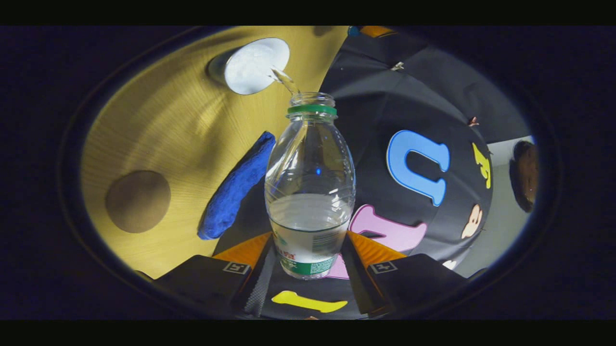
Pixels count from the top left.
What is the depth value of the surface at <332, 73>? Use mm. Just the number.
412

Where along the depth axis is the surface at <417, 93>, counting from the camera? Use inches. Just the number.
14.9

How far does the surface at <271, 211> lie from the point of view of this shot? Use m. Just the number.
0.101

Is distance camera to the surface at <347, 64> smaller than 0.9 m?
Yes

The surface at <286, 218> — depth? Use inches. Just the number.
3.7

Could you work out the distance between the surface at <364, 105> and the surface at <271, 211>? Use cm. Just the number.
49.3

